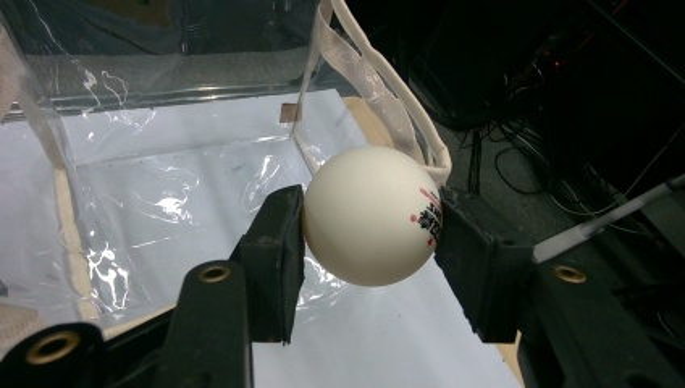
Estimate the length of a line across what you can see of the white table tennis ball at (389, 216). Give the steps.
Physical size ≈ 3.4 cm
Endpoints: (302, 216), (440, 216)
Size in pixels = 440 − 302 = 138 px
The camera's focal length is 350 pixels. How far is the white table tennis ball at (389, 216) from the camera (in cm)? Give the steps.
Distance from the camera = focal length × physical size / size in pixels = 350 × 3.4 / 138 = 8.6 cm
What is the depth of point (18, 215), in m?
0.29
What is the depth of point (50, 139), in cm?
27.4
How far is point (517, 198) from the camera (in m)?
1.49
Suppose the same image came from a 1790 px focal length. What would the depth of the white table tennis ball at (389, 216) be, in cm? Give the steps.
Distance from the camera = focal length × physical size / size in pixels = 1790 × 3.4 / 138 = 44.1 cm
